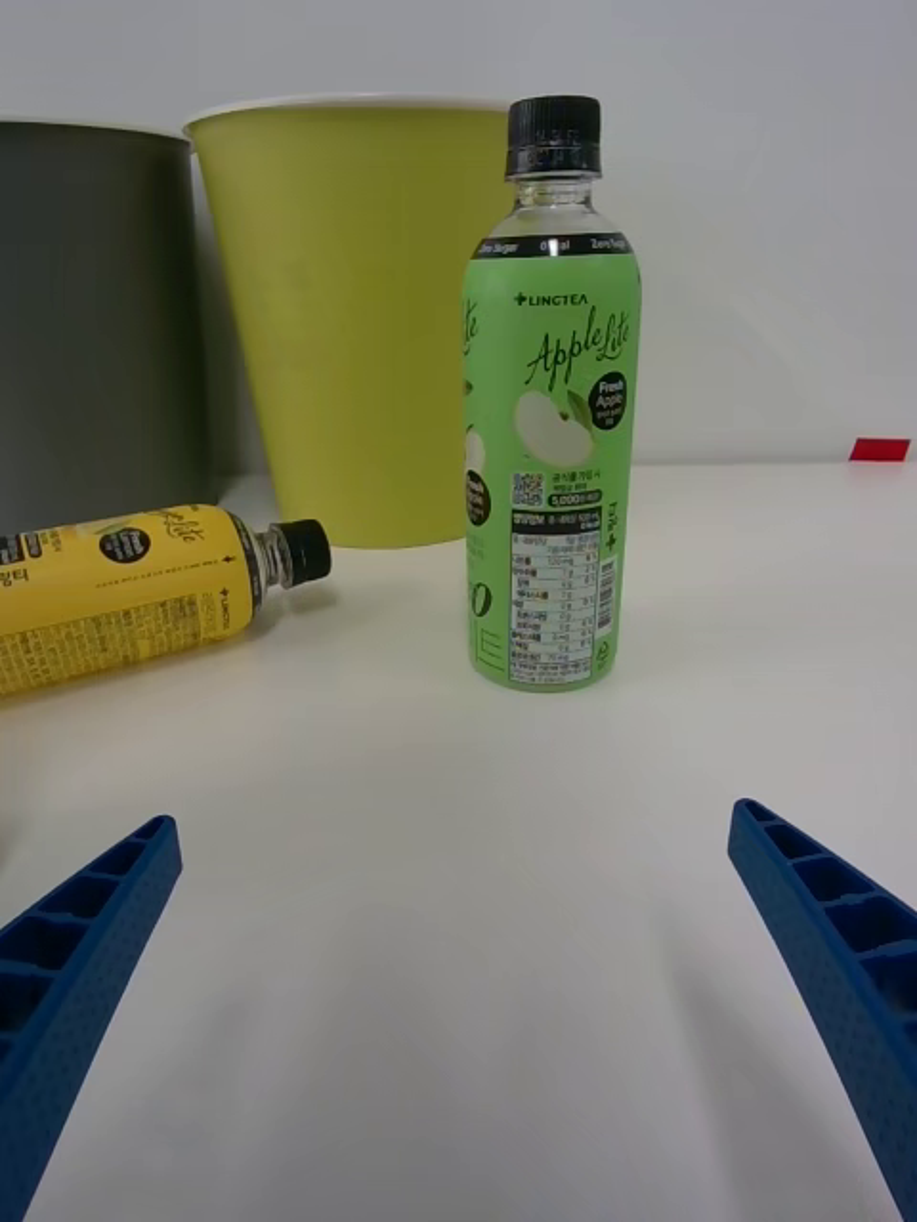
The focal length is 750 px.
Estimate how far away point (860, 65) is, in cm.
48.4
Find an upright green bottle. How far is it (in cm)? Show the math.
Pixel: (551, 413)
Edges: (552, 98), (552, 688)
Apparent size = 688 - 98 = 590 px
True size ≈ 20.3 cm
Distance from the camera = focal length × true size / apparent size = 750 × 20.3 / 590 = 25.8 cm
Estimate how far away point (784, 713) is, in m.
0.290
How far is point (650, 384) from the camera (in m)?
0.586
